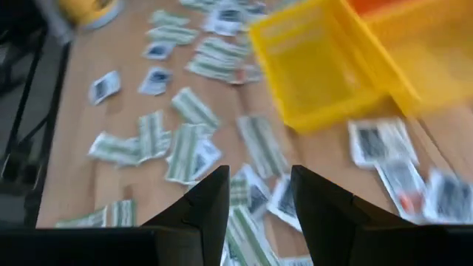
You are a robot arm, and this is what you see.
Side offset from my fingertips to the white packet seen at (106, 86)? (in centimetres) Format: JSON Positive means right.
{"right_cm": -24.2}
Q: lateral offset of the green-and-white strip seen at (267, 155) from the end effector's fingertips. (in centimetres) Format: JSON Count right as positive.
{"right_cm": 1.9}
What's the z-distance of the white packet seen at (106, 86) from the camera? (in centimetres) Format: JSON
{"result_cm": 40.7}
